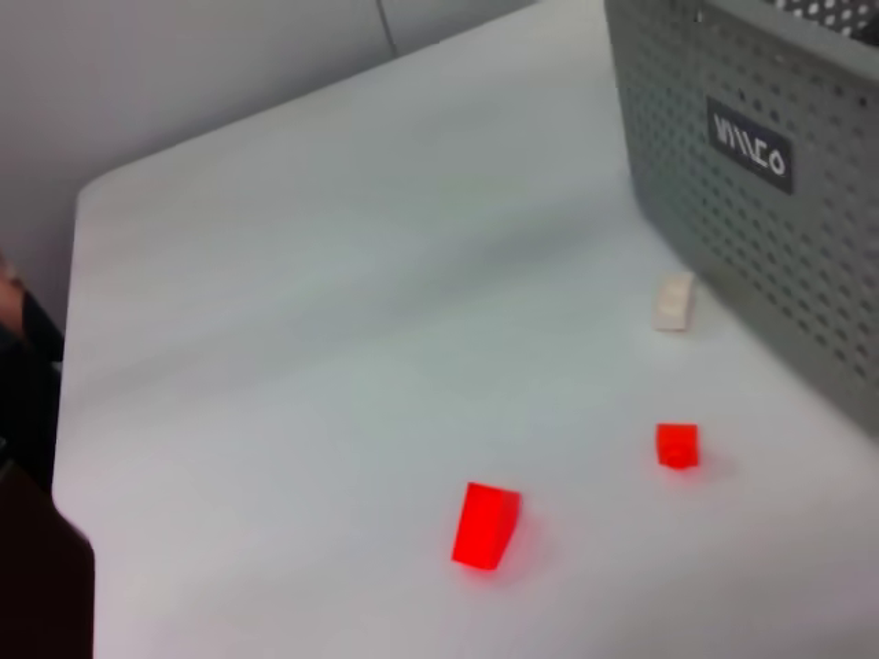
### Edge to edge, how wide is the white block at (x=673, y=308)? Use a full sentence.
The breadth of the white block at (x=673, y=308) is about 1.6 cm.

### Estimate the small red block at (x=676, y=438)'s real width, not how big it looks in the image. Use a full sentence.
To grasp the small red block at (x=676, y=438), the gripper must open about 1.6 cm.

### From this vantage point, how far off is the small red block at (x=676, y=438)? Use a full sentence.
In camera coordinates, the small red block at (x=676, y=438) has a depth of 33.4 cm.

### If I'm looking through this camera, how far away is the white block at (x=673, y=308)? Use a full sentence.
The camera's distance to the white block at (x=673, y=308) comes out to 39.5 cm.

